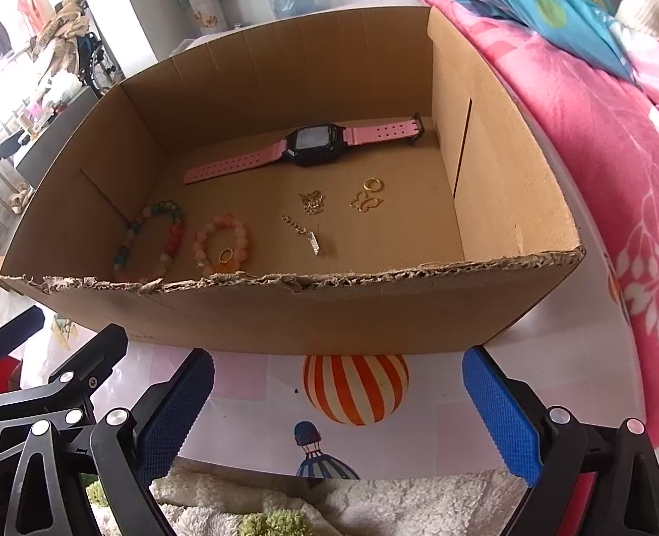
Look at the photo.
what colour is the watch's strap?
the watch's strap is pink.

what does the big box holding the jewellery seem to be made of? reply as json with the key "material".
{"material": "cardboard"}

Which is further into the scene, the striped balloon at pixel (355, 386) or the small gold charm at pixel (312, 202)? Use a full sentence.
Of the striped balloon at pixel (355, 386) and the small gold charm at pixel (312, 202), the one sitting further away is the small gold charm.

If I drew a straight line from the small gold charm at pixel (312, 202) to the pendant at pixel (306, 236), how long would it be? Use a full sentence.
The straight-line distance between the small gold charm at pixel (312, 202) and the pendant at pixel (306, 236) is 30mm.

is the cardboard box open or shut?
open at the top

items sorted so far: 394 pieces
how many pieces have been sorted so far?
394 pieces

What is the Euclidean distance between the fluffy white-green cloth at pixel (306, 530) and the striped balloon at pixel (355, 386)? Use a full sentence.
The actual distance between the fluffy white-green cloth at pixel (306, 530) and the striped balloon at pixel (355, 386) is close to 115mm.

